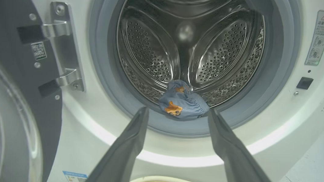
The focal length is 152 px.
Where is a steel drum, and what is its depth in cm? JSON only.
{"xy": [186, 41], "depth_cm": 58.4}
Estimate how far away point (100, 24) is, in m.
0.216
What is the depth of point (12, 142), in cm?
14.9
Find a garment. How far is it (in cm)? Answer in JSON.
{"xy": [181, 101], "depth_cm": 37.0}
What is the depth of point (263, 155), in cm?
33.9
